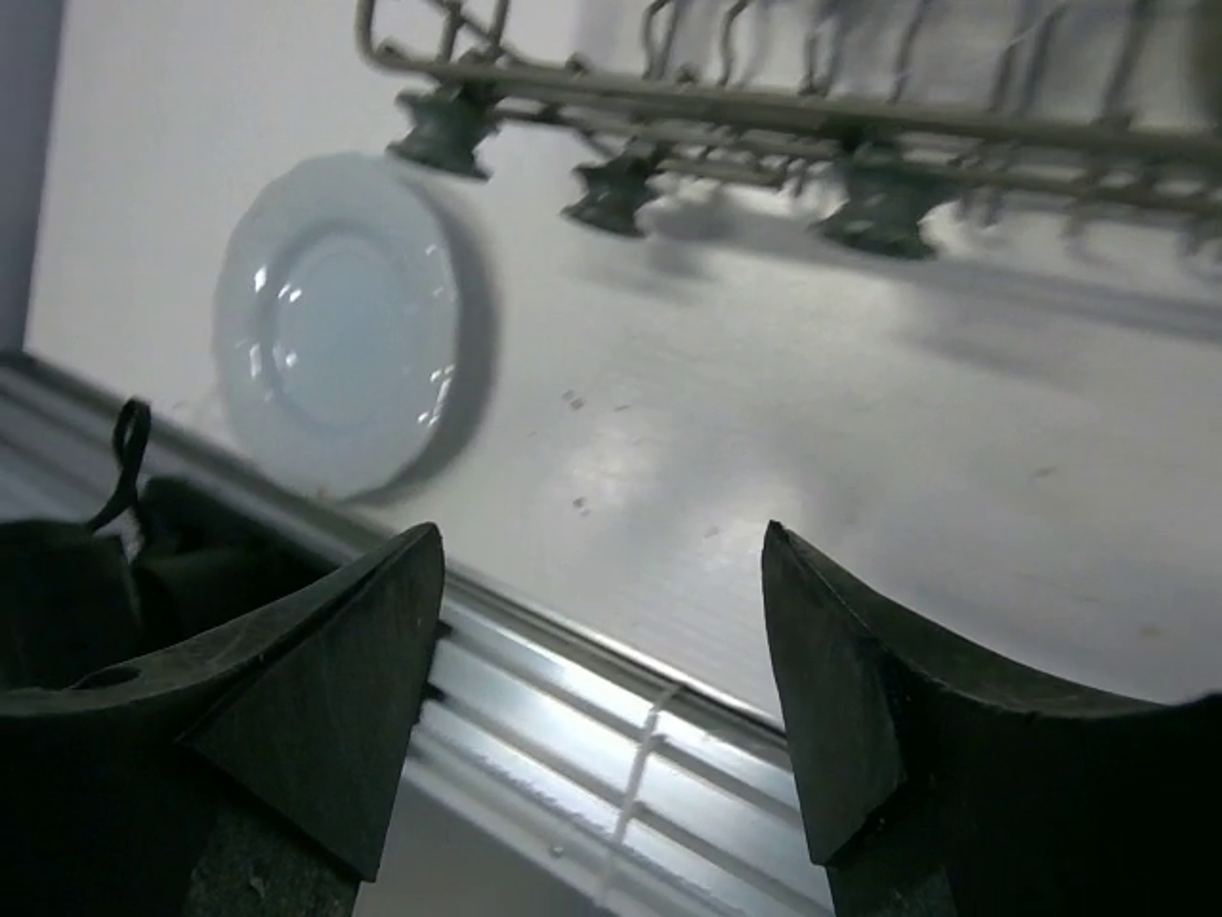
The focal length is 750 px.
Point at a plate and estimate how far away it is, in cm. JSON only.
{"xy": [337, 291], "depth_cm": 34.1}
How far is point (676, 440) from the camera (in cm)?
27.9
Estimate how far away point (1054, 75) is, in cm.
21.4
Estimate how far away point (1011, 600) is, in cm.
23.1
